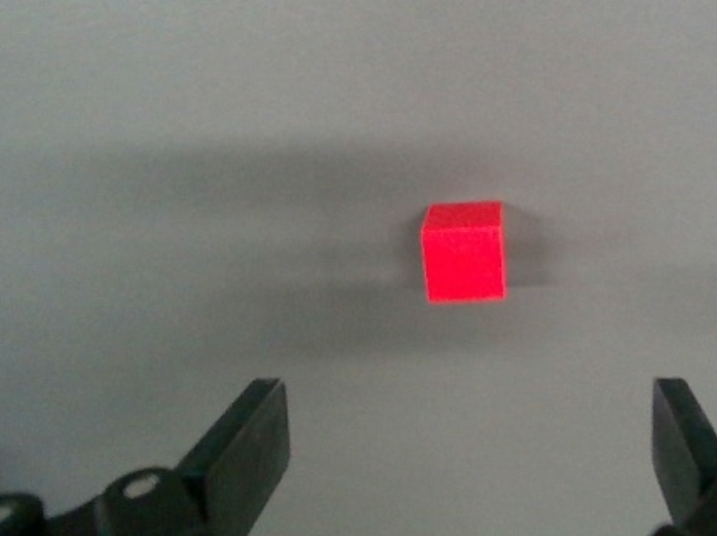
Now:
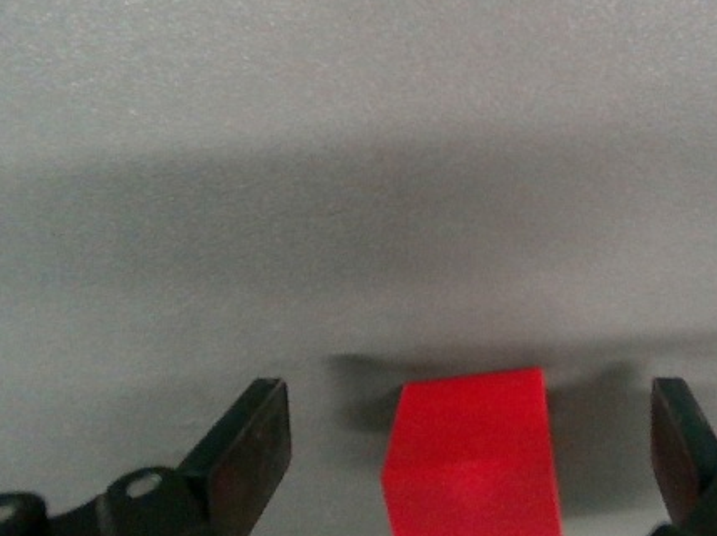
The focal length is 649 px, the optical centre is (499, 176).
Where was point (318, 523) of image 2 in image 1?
[376, 277]
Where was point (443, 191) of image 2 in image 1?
[454, 106]
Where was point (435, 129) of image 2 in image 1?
[452, 75]
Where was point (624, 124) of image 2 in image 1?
[544, 79]
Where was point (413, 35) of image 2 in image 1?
[445, 29]
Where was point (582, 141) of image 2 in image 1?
[523, 86]
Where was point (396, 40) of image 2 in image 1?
[436, 30]
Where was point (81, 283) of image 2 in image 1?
[268, 140]
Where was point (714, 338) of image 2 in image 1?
[585, 192]
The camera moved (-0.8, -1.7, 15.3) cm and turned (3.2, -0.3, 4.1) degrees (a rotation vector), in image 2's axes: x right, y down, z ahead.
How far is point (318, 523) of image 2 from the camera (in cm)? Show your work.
In image 1: (376, 277)
Lens distortion: small
Corrected for the turn = (376, 277) rotated by (-3.2, 0.3, -4.1) degrees = (387, 323)
Parallax in y = 323 − 523 = -200 px
Pixels from centre = 323 − 176 = 147 px
Depth = (focal length × move down − pixels from centre × move ahead) ÷ parallax = (649 × (-1.7) − 147 × 15.3) ÷ (-200) = (-1103.3 − 2249.1) ÷ (-200) = -3352.4 ÷ (-200) = 16.8 cm
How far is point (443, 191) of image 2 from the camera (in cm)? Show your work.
In image 1: (454, 106)
Lens distortion: small
Corrected for the turn = (454, 106) rotated by (-3.2, 0.3, -4.1) degrees = (454, 146)
Parallax in y = 146 − 191 = -45 px
Pixels from centre = 146 − 176 = -30 px
Depth = (focal length × move down − pixels from centre × move ahead) ÷ parallax = (649 × (-1.7) − (-30) × 15.3) ÷ (-45) = (-1103.3 − (-459)) ÷ (-45) = -644.3 ÷ (-45) = 14.3 cm
